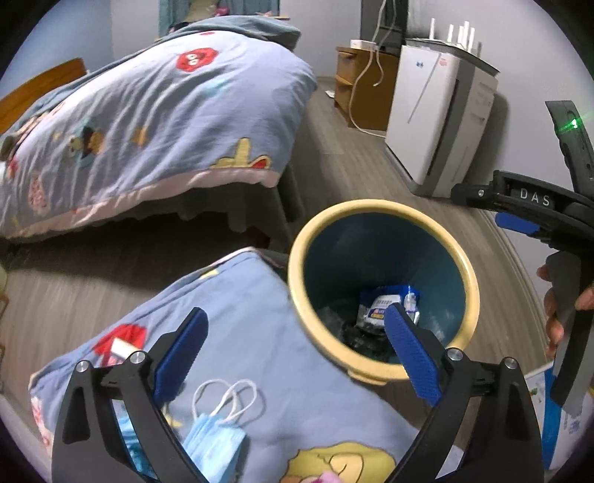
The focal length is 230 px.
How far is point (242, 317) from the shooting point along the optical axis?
0.804ft

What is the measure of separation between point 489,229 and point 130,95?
3.761 feet

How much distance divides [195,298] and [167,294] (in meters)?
0.042

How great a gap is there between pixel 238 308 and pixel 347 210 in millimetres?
203

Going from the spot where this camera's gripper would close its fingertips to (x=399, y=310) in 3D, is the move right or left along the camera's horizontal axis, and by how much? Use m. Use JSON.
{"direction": "right", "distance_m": 0.049}

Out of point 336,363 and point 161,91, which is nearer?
point 336,363

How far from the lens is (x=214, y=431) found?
14.9cm

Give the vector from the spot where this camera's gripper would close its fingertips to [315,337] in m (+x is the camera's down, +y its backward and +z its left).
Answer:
(0.054, -0.076, -0.018)

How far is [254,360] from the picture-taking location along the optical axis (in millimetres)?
216

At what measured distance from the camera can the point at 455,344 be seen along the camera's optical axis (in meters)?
0.194

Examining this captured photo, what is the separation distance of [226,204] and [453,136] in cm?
75.3

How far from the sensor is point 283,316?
24.6cm

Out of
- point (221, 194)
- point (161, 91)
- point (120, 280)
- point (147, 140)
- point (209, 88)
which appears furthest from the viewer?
point (120, 280)

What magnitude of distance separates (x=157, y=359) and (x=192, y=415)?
18.3 centimetres

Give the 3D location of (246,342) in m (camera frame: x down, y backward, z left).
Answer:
(0.105, -0.228, 0.055)

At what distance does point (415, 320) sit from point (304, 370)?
237 mm

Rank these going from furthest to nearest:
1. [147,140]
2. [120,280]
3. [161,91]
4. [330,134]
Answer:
[330,134]
[120,280]
[147,140]
[161,91]

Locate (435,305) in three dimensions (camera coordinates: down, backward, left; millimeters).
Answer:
(100, -321, -229)

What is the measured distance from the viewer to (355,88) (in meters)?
0.998

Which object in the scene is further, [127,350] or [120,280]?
[120,280]

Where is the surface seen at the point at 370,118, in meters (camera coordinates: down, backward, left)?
(-0.742, -1.141, -0.427)

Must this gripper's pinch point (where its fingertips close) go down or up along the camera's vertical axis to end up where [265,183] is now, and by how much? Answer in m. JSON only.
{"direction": "up", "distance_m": 0.113}

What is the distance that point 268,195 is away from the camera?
442 millimetres

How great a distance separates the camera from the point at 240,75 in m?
0.245

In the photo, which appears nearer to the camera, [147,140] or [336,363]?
[336,363]

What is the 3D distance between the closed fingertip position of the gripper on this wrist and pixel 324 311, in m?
0.334

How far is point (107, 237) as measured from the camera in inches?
24.43
